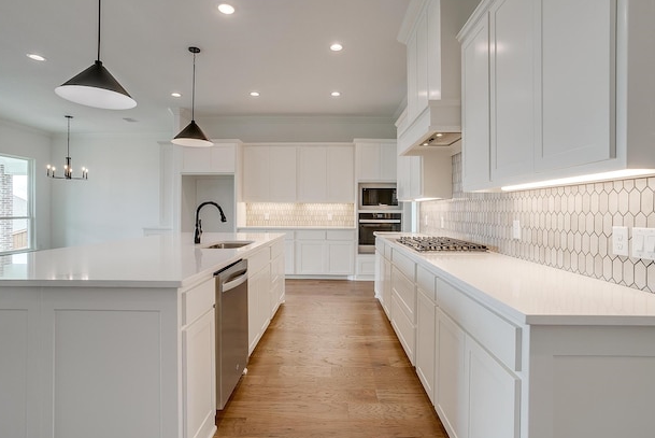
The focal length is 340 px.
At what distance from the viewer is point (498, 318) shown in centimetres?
117

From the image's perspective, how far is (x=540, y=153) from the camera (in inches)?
54.9

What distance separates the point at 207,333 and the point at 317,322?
210 centimetres

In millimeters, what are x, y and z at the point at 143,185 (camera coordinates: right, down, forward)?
(-4080, -741, 7529)

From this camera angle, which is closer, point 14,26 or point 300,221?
point 14,26

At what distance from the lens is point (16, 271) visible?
162 centimetres

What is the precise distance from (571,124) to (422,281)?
1284 millimetres

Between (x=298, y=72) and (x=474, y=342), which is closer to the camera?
(x=474, y=342)

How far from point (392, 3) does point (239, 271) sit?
261cm

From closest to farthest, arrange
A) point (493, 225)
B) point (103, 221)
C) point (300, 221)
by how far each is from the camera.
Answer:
1. point (493, 225)
2. point (300, 221)
3. point (103, 221)

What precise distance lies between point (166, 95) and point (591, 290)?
19.0ft

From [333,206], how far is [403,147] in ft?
10.7

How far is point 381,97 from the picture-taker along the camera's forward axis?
17.4 feet

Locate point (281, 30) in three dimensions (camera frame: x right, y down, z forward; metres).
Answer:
(-0.46, -1.89, 3.39)

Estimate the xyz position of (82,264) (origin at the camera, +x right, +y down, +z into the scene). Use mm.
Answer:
(-1317, 242, 1825)

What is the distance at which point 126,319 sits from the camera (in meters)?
1.46

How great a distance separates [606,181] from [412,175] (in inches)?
102

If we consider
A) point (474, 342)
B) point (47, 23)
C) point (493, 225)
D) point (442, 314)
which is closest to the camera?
point (474, 342)

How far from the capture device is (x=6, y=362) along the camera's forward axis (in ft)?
4.87

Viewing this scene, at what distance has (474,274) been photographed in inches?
62.7

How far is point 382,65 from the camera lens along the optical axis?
4186 millimetres

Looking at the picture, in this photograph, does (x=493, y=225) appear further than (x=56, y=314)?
Yes

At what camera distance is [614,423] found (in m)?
1.01
